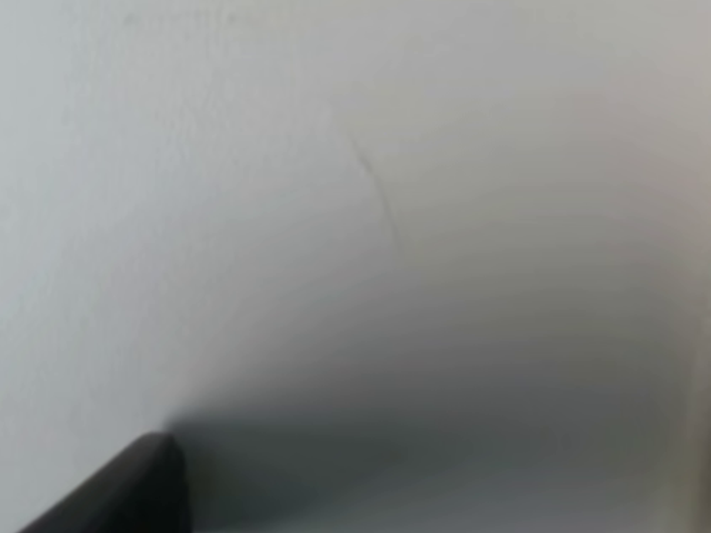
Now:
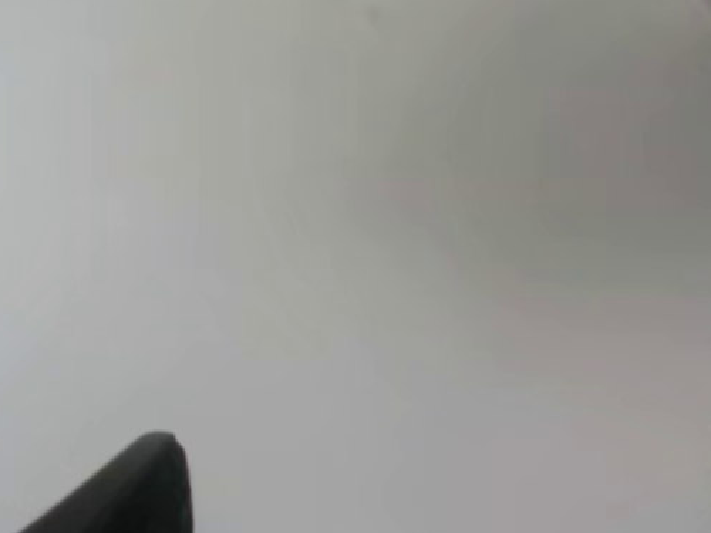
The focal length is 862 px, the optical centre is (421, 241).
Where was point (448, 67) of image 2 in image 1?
out of view
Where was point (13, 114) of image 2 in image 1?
out of view
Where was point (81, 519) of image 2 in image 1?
on the gripper
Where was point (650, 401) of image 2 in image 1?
out of view
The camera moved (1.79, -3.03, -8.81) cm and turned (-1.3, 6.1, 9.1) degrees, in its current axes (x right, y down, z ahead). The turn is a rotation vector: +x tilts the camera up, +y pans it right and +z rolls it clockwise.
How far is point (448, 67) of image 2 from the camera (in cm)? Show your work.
In image 1: out of view, so can't triangulate
Depth ≈ 18.5 cm
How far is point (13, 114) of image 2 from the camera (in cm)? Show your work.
In image 1: out of view, so can't triangulate
Depth ≈ 20.2 cm
